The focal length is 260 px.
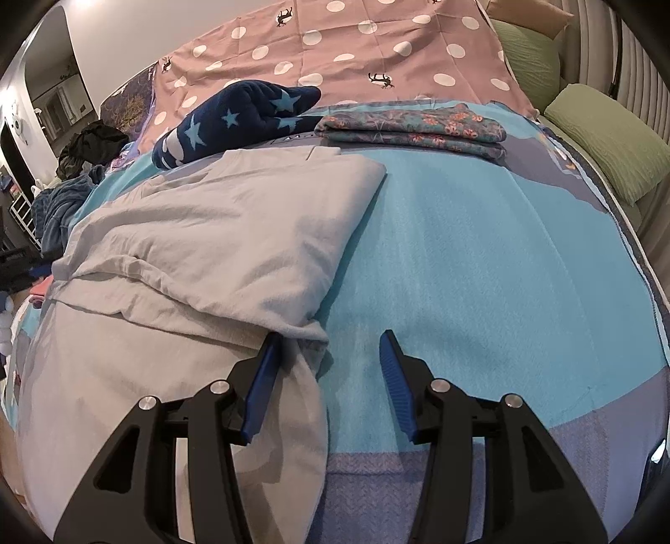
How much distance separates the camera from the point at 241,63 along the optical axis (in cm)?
68.7

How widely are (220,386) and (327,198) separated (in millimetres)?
132

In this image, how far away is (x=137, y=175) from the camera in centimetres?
52.4

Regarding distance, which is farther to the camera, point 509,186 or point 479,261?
point 509,186

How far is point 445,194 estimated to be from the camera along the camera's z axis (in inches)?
7.26

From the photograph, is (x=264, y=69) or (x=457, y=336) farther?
(x=264, y=69)

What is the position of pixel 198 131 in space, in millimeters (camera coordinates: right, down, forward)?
(-202, -215, 314)

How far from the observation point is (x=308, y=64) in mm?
636

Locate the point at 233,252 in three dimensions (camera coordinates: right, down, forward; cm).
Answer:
(-6.0, -1.2, 15.1)

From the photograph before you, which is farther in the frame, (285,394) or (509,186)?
(509,186)

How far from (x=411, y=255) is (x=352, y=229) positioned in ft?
0.130

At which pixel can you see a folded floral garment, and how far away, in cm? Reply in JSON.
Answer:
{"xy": [414, 129], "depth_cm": 22.8}

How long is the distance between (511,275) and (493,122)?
21.5cm

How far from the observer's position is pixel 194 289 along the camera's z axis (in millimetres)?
138

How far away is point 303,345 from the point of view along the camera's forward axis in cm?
11.6

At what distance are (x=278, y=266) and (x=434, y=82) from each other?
2.494 feet

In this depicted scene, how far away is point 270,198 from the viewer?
0.181 meters

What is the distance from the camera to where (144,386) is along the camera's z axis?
0.357 ft
